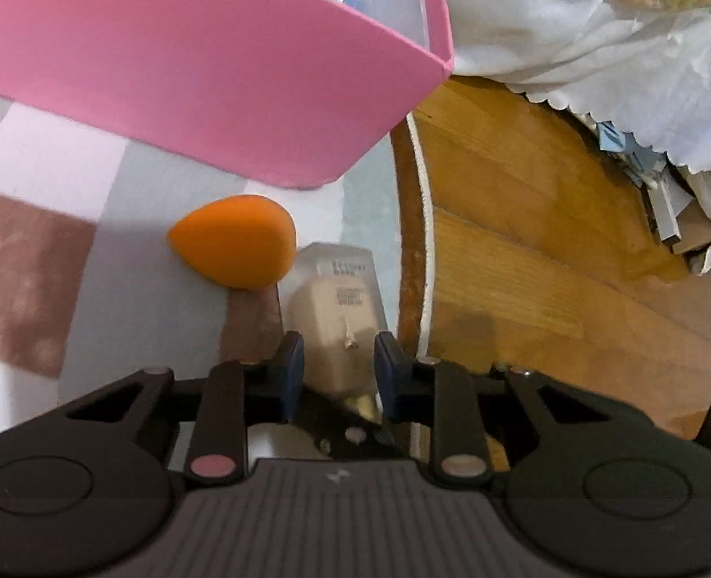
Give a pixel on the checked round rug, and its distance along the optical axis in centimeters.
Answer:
(6, 262), 12.9 centimeters

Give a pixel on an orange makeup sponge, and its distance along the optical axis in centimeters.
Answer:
(233,246), 16.3 centimeters

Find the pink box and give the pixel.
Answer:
[148, 39]

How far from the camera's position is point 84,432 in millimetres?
61

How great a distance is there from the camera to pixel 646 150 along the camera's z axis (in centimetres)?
47.6

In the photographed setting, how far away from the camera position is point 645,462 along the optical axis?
0.055m

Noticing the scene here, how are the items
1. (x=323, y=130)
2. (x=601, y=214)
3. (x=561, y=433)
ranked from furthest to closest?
(x=601, y=214) → (x=323, y=130) → (x=561, y=433)

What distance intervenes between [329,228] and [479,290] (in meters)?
0.118

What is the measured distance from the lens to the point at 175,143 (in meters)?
0.176

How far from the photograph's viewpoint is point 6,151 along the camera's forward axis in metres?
0.136

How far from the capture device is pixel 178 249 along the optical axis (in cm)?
16.9

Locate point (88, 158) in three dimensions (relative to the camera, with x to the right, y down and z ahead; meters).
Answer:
(-0.121, -0.057, 0.160)

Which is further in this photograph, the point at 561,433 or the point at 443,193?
the point at 443,193

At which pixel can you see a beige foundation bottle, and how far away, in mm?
[336, 313], 156 mm

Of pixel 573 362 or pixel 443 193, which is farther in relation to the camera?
pixel 573 362

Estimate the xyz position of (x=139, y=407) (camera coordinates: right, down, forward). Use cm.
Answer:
(-4.2, 2.4, 7.4)

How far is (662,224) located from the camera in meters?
0.556

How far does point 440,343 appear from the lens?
9.73 inches

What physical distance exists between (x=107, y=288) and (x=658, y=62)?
0.555 m

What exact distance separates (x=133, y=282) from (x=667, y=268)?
29.25 inches

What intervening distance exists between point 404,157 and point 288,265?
0.141 meters
